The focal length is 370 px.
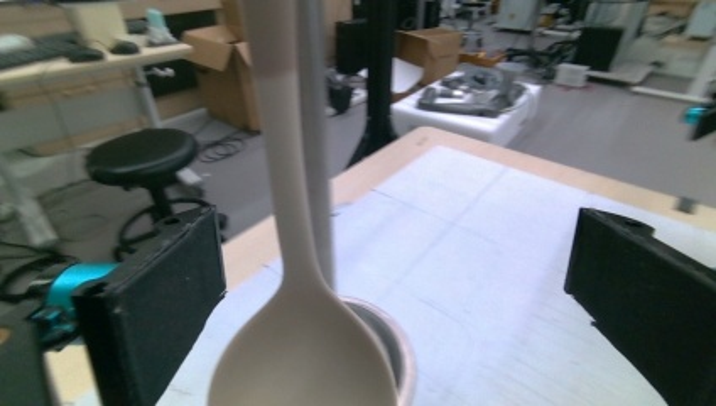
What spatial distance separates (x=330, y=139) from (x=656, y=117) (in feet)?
7.398

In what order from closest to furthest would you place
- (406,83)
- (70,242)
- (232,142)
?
(70,242) < (232,142) < (406,83)

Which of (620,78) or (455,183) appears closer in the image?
(455,183)

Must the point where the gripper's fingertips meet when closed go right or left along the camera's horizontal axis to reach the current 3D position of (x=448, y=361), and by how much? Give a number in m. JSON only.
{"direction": "right", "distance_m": 0.069}

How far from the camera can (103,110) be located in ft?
5.325

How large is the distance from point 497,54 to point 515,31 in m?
1.615

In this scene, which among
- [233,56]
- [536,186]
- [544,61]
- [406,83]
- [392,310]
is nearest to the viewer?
[392,310]

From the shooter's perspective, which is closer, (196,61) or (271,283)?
(271,283)

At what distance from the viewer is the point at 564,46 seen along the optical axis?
344.1 centimetres

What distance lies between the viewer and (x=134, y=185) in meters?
1.041

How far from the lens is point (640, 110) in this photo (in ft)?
8.549

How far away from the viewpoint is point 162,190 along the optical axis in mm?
1172

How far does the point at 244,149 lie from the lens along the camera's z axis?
2105 mm

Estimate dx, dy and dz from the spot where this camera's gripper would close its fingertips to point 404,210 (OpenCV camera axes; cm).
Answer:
(5.4, 0.3, 39.2)

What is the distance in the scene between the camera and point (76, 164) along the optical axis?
1.947 meters

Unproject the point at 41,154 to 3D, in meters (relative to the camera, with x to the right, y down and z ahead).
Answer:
(-1.775, -0.271, 2.036)

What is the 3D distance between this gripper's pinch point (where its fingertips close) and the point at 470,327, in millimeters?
279

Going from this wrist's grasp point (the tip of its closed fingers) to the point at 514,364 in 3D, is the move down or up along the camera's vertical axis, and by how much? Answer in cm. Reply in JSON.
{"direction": "down", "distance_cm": 13.3}

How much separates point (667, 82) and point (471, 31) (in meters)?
2.100

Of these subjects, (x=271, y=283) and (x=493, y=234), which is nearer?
(x=271, y=283)

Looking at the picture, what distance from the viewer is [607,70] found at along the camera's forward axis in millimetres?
3092

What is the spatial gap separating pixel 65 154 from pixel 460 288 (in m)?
2.436

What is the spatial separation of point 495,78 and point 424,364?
2.455 meters

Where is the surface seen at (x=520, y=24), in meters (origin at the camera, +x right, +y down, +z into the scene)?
(1.968, -2.159, 4.405)

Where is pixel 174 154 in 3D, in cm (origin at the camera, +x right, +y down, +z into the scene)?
(-54.5, -14.4, 108.5)

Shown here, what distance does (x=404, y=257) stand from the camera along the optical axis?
0.428 meters

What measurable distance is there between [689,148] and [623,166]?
0.566 m
